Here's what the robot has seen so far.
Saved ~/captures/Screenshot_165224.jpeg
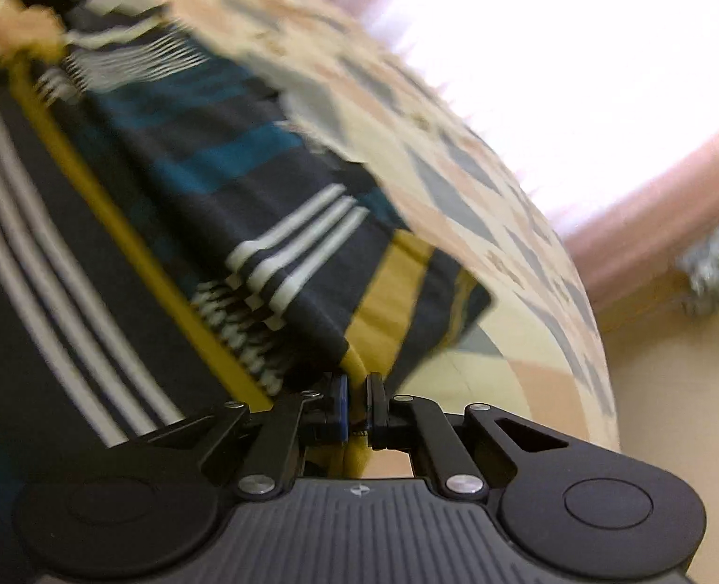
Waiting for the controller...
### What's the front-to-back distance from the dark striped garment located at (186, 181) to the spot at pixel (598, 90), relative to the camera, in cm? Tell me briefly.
Something like 96.9 cm.

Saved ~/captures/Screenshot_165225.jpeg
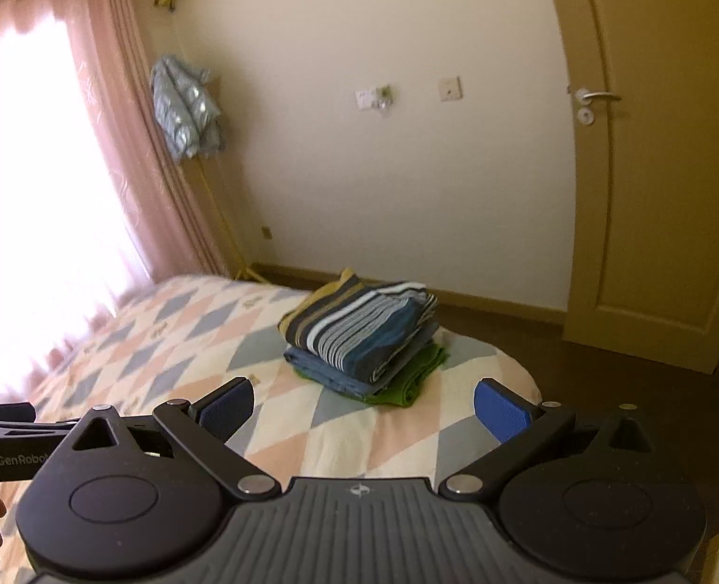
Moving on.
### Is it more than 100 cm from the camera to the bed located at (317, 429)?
No

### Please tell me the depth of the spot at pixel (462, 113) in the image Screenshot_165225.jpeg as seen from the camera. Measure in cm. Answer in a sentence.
It's roughly 120.1 cm from the lens.

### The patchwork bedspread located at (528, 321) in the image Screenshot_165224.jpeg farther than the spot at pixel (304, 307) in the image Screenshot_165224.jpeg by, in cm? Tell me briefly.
Roughly 19.7 cm.

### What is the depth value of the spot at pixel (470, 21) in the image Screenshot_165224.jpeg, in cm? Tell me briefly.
117.8 cm, roughly.

